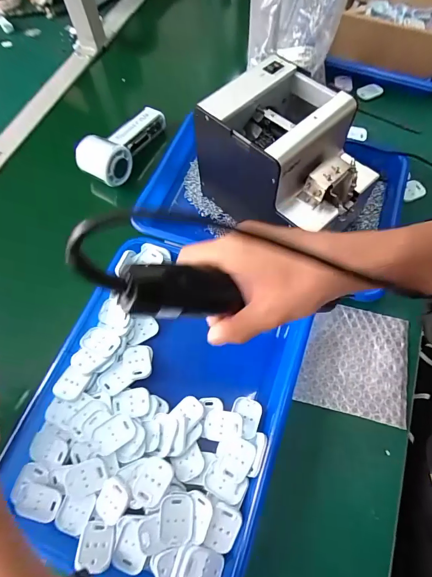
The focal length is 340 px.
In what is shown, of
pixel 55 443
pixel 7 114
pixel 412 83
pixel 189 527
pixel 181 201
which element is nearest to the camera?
pixel 189 527

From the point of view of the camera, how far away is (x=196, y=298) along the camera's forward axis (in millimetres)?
237

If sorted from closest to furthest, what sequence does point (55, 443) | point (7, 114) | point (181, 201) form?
point (55, 443) < point (181, 201) < point (7, 114)

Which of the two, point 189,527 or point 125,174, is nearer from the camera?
point 189,527

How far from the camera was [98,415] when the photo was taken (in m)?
0.349

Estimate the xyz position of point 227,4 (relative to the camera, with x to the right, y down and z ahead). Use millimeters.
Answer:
(29, -688, 832)

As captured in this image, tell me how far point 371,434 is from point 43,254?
717 millimetres

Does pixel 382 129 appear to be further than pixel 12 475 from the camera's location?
Yes

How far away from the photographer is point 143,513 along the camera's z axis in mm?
316

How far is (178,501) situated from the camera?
1.033 ft

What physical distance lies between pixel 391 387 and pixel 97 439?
314 mm

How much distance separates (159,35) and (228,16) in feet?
0.608

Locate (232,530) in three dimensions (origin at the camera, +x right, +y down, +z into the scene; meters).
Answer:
(0.015, 0.217, 0.309)

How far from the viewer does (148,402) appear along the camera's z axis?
1.196 feet

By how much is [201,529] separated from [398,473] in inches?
8.83

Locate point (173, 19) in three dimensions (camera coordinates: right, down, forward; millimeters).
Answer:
(-102, -648, 827)

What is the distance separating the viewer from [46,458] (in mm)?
343

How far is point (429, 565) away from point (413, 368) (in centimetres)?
18.3

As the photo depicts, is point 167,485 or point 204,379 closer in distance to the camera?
point 167,485

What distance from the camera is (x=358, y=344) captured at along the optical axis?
39.9 centimetres

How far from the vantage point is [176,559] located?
0.303 metres

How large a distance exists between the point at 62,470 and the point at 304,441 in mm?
266

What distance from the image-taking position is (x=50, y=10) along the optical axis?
68.8 cm
